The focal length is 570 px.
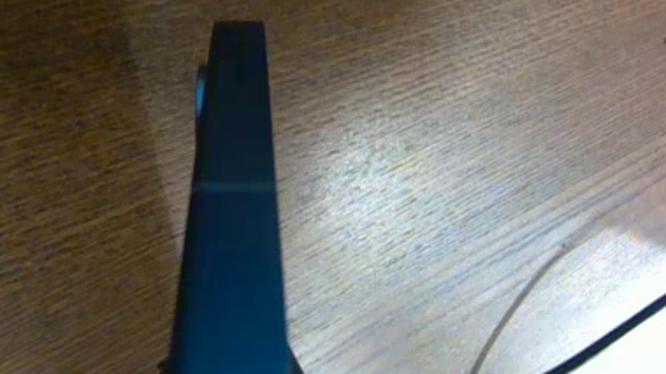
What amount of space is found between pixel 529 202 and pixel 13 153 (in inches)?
7.18

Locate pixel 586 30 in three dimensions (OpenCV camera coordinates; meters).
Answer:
(0.084, -0.053, 0.203)

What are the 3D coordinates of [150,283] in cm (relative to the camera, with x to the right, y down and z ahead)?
(-4.1, 2.2, 12.4)

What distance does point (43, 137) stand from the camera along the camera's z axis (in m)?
0.096

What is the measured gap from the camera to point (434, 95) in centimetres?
16.4

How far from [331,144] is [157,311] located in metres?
0.058

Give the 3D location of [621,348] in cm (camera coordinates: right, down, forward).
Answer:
(16.7, 9.5, 36.6)

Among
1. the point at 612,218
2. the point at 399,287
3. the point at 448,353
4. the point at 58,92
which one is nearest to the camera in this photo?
the point at 58,92

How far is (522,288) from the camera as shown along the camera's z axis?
0.247 meters

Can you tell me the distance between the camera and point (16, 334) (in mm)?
107

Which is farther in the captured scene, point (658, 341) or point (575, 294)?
point (658, 341)

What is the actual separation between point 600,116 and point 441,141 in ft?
0.303

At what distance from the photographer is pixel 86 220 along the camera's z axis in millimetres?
108

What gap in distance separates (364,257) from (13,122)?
10.6 centimetres

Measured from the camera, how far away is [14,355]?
108mm

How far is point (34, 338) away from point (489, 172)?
0.146m

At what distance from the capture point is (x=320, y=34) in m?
0.130

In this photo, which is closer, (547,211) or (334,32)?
(334,32)

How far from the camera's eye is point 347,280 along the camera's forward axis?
0.555 ft

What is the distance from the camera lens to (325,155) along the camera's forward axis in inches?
5.70

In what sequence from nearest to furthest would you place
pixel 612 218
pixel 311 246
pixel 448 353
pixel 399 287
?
pixel 311 246
pixel 399 287
pixel 448 353
pixel 612 218

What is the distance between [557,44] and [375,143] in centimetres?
8.1

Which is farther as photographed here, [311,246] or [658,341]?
[658,341]
